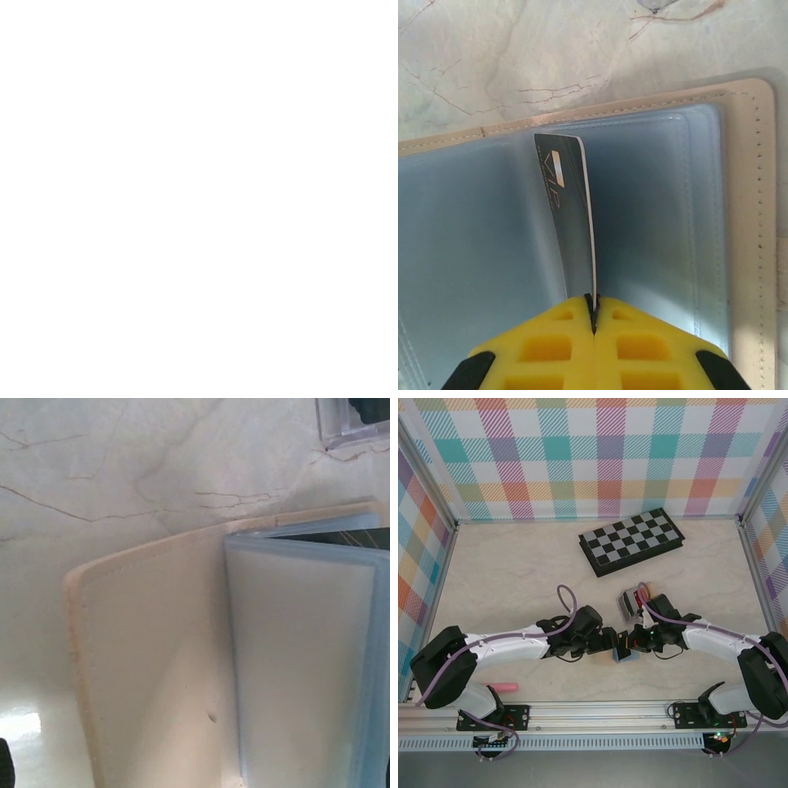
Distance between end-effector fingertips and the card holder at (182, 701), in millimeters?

48

